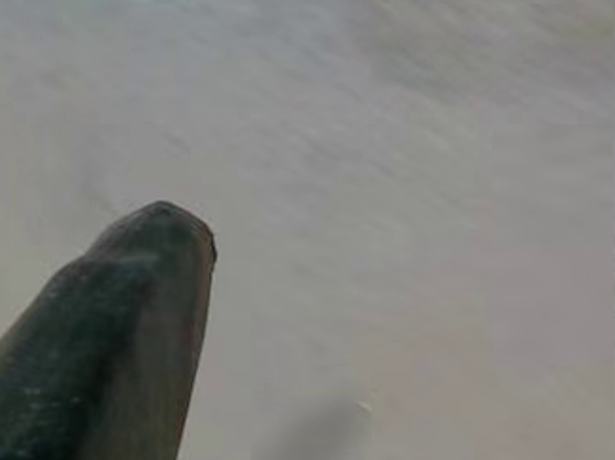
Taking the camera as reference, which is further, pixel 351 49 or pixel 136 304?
pixel 351 49

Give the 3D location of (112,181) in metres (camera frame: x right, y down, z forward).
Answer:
(-0.052, -0.013, 0.212)

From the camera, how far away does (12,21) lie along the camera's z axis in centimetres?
19.4

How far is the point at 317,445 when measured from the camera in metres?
0.236

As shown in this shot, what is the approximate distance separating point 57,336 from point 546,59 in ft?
0.325

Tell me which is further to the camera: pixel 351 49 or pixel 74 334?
pixel 351 49

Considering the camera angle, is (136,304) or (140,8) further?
(140,8)

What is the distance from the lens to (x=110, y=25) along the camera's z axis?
179 millimetres

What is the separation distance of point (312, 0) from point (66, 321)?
100mm

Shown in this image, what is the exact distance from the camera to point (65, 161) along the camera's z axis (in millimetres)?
215

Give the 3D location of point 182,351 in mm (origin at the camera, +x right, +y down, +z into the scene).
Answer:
(-14, 13, 87)

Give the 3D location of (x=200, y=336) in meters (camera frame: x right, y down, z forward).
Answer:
(-0.013, 0.013, 0.100)

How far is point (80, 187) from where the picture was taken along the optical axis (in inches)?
8.61

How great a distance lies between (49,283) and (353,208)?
10.8 centimetres

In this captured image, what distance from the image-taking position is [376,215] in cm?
17.6

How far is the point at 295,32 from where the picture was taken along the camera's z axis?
0.158 m

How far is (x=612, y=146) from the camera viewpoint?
0.133 metres

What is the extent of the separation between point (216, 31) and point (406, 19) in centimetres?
4.5

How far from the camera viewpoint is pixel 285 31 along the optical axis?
15.9 cm

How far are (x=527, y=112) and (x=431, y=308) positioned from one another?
5.9cm
